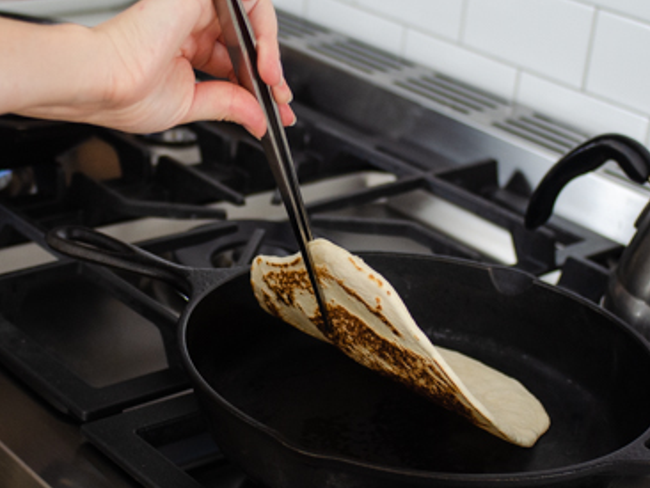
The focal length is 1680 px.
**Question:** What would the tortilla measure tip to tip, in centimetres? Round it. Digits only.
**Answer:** 20

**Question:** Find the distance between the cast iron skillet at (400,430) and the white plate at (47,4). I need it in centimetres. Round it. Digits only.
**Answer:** 70

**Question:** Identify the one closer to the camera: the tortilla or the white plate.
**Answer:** tortilla

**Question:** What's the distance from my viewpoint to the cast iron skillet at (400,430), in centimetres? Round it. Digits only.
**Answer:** 105

